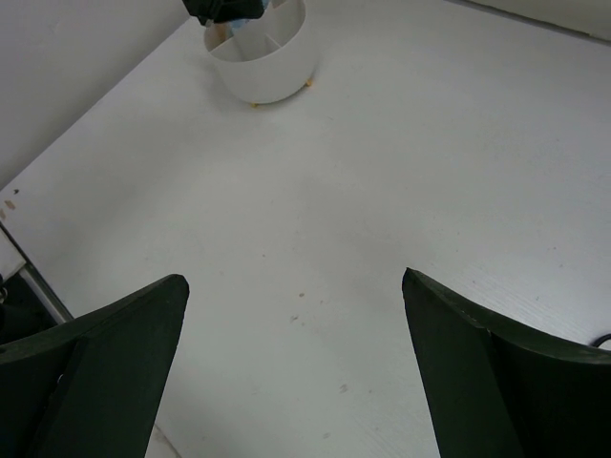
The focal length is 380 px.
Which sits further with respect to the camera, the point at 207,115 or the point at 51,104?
the point at 51,104

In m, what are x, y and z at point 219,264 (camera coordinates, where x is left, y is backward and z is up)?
(0.110, -0.469, -0.041)

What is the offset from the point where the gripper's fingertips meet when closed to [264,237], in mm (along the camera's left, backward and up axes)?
(48, -322, 12)

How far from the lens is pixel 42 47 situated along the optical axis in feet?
1.93

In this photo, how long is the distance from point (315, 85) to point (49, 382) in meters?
0.55

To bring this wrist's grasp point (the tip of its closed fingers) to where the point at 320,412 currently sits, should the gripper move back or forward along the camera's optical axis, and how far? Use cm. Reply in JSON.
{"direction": "forward", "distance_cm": 22.2}

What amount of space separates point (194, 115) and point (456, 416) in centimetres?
58.7

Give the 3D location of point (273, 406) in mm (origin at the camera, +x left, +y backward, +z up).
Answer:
(35, -383, -179)

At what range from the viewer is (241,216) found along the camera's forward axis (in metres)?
0.49

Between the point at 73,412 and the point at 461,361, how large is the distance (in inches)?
3.50

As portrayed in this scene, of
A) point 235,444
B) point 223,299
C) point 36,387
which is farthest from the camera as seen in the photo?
point 223,299

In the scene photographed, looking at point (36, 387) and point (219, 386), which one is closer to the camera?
point (36, 387)

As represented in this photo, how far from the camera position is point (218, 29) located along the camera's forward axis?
20.77 inches

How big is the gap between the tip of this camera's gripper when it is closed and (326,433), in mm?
278

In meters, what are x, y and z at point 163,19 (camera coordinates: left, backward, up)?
(0.272, -0.706, 0.401)

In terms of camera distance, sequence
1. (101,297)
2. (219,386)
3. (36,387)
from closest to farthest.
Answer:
(36,387) → (219,386) → (101,297)

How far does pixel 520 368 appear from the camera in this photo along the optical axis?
6.6cm

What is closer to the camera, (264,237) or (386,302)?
(386,302)

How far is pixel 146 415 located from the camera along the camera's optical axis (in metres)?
0.11

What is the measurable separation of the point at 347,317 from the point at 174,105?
44.7cm

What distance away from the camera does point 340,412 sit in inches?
14.47

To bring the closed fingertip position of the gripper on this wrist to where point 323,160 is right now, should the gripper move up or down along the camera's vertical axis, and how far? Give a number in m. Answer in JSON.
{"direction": "up", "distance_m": 0.113}

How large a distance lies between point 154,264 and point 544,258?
457mm

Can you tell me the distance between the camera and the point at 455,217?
42.6cm

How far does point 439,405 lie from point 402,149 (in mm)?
410

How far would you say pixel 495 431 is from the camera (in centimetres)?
7.6

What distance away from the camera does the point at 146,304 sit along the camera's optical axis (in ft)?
0.37
